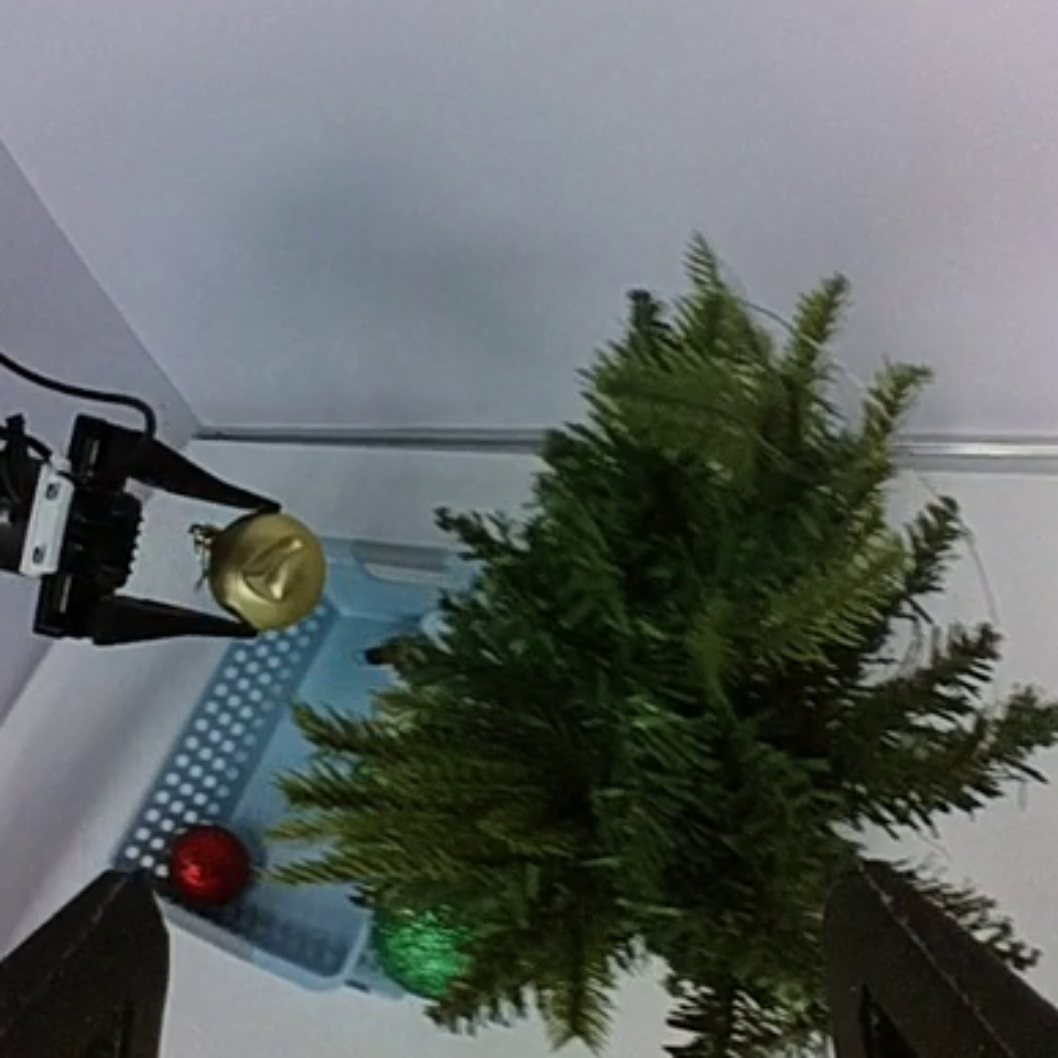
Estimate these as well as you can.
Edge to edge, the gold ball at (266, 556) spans 5.5cm.
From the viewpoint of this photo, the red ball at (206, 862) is 55.9cm away.
